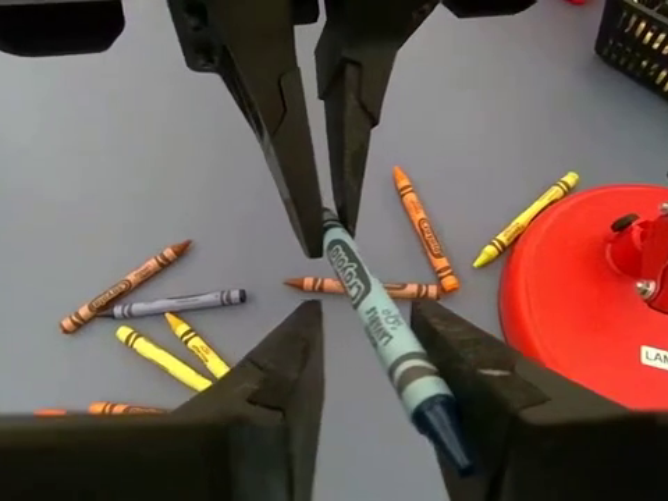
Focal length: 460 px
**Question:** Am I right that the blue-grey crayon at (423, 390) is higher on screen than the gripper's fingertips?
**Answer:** no

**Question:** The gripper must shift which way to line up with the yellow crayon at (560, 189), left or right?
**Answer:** right

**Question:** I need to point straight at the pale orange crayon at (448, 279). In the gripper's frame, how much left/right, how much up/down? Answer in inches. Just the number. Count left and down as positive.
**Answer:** -2.4, 2.0

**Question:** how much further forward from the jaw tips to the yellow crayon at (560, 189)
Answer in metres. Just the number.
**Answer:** 0.179

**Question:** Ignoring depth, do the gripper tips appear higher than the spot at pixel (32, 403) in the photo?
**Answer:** yes

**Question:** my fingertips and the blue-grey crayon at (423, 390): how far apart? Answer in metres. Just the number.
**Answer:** 0.033

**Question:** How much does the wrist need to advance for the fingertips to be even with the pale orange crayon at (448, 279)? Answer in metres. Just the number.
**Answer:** 0.142

